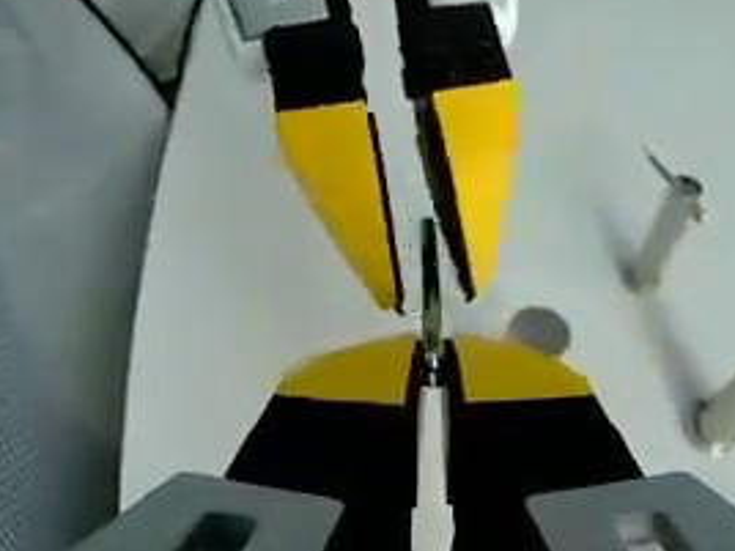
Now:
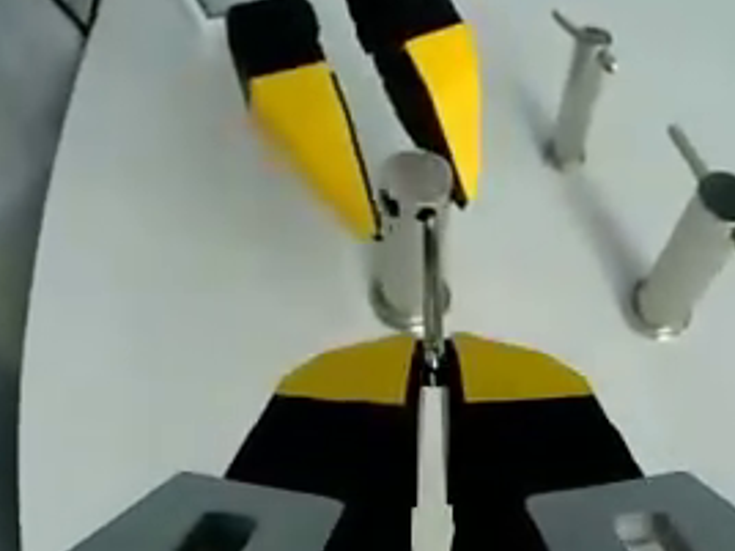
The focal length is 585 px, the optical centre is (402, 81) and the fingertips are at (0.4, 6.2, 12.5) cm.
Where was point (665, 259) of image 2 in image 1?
[730, 389]
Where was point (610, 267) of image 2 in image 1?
[676, 388]
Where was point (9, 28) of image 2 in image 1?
[97, 97]
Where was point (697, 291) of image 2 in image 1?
out of view
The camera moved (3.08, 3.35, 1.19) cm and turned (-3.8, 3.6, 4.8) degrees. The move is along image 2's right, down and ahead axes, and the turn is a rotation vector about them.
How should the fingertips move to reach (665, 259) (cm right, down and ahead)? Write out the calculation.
Same point in image 1: (730, 389)
Lens distortion: too large to triangulate
Estimated depth ~ 16.3 cm
Right of the camera ~ 8.1 cm
Down from the camera ~ 5.5 cm
Offset = (right, down, depth) - fingertips = (8.1, 5.5, 16.3) - (0.4, 6.2, 12.5) = (7.7, -0.7, 3.8) cm
Is that point where the fingertips would close? no
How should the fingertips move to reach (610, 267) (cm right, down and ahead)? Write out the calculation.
Same point in image 1: (676, 388)
Lens distortion: too large to triangulate
Estimated depth ~ 19.6 cm
Right of the camera ~ 7.5 cm
Down from the camera ~ 6.8 cm
Offset = (right, down, depth) - fingertips = (7.5, 6.8, 19.6) - (0.4, 6.2, 12.5) = (7.1, 0.6, 7.1) cm
Is that point where the fingertips would close? no
